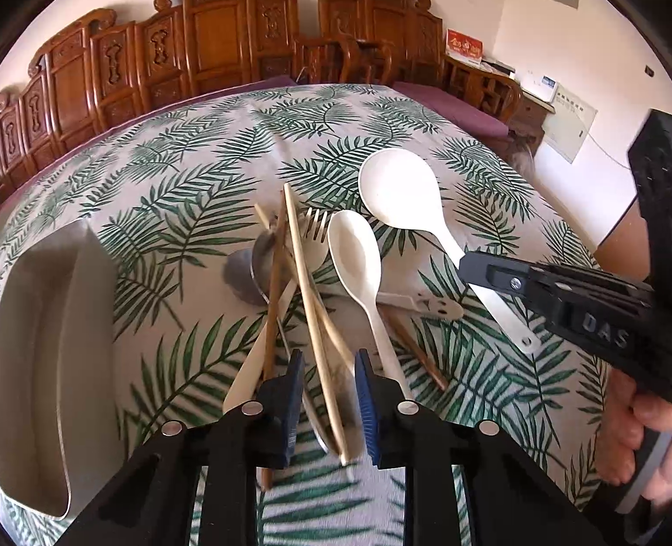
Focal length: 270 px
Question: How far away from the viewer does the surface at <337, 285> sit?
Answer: ~17.9 centimetres

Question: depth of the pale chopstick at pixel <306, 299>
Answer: ~15.3 centimetres

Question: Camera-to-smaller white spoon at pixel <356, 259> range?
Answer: ~17.2 centimetres

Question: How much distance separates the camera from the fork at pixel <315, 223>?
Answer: ~18.8 centimetres

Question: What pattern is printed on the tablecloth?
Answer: Green fern-like or palm leaves

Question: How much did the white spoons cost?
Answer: Can't tell from the photo

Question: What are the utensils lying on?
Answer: A table covered with a cloth

